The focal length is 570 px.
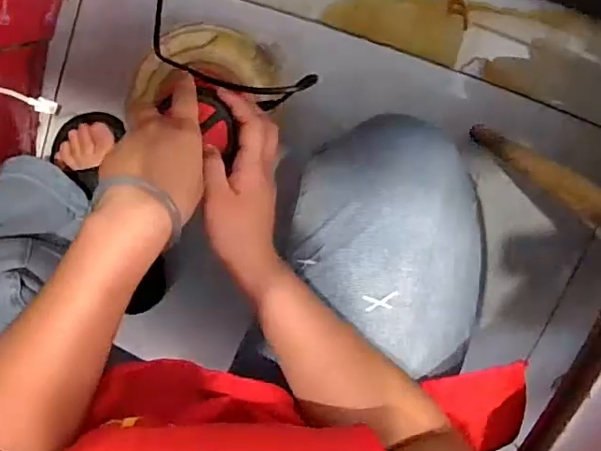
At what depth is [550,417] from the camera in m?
0.426

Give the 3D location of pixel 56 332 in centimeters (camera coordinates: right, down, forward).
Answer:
(-14.4, 7.1, 32.5)

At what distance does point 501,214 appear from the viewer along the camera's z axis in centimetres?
78.4

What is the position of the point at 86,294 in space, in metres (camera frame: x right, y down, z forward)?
(-0.128, 0.046, 0.333)

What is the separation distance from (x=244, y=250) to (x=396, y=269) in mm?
128

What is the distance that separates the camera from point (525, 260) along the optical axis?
83.0cm

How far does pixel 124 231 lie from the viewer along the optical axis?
340mm

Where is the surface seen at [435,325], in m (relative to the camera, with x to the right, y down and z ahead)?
(0.117, 0.089, 0.479)

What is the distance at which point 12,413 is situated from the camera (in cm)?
30.5

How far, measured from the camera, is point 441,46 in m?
0.719

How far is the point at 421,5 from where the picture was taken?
0.675 meters

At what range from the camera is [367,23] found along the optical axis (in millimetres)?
660

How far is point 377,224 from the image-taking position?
1.569 feet

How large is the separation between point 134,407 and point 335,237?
210 mm
